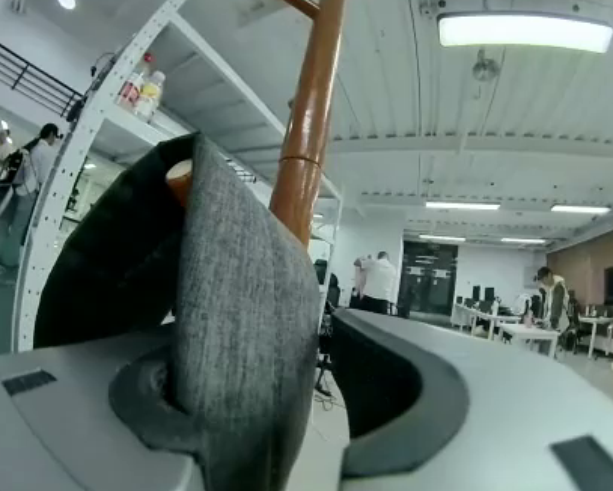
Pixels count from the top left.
- the point at 478,80 vs the point at 410,247 farther: The point at 410,247.
- depth at the point at 371,79: 169.4 cm.
- estimated depth of the point at 297,145: 14.5 cm.
- farther target (the point at 464,163, the point at 116,145): The point at 464,163.
- the point at 155,29 distance from lens: 39.2 cm.
